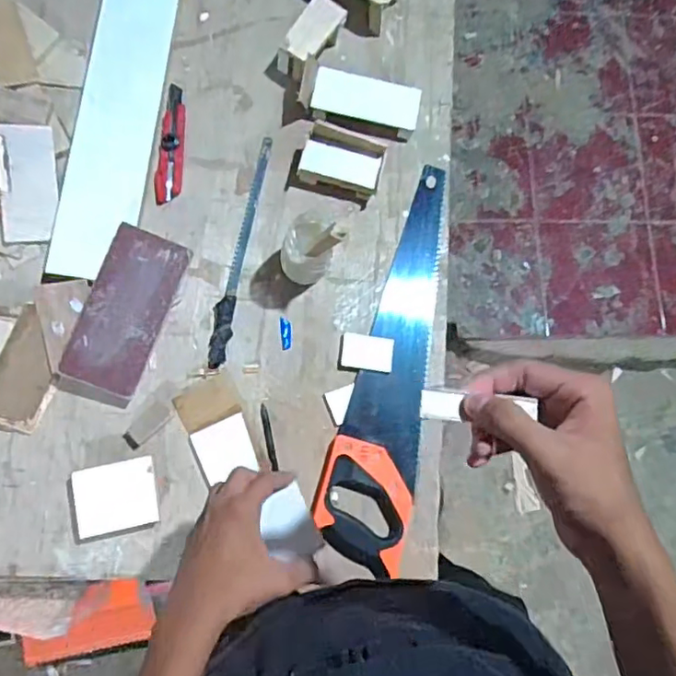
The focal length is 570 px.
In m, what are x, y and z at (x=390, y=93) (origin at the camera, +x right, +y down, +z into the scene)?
(0.071, -0.333, 0.782)

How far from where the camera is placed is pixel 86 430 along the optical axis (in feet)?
2.23

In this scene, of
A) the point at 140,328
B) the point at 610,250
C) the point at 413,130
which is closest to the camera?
the point at 140,328

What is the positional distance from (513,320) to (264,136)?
2.683 feet

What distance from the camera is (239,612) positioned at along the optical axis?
1.457ft

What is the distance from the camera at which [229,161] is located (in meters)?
0.76

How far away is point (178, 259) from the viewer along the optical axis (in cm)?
69.5

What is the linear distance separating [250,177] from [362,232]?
16.5cm

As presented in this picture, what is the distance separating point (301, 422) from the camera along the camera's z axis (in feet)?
2.34

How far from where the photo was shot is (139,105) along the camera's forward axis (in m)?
0.74

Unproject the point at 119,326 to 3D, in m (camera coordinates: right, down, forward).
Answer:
(-0.256, -0.013, 0.671)

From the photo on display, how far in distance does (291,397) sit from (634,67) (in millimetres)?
1354

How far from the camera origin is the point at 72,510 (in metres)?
0.65

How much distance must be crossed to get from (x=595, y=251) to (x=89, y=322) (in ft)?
3.92

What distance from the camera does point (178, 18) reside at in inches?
30.63

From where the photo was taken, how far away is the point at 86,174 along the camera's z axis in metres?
0.72

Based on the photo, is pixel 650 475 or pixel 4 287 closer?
pixel 4 287

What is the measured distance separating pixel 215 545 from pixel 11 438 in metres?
0.35

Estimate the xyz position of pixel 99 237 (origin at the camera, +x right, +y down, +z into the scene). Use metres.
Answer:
(-0.293, -0.124, 0.705)

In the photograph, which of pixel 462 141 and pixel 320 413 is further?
pixel 462 141

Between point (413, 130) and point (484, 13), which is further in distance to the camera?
point (484, 13)

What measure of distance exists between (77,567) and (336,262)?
476 mm

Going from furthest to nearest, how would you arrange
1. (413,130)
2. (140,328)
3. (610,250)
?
(610,250) > (413,130) > (140,328)
